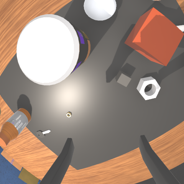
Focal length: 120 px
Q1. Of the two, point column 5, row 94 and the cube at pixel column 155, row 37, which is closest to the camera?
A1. the cube at pixel column 155, row 37

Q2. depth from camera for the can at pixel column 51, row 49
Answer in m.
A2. 0.101 meters

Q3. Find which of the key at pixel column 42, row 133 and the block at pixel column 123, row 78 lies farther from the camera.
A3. the key

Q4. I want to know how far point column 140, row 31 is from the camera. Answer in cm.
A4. 12.9 centimeters

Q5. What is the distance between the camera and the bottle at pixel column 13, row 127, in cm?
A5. 20.7 centimeters

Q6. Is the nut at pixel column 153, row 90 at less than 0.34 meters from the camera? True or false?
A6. true

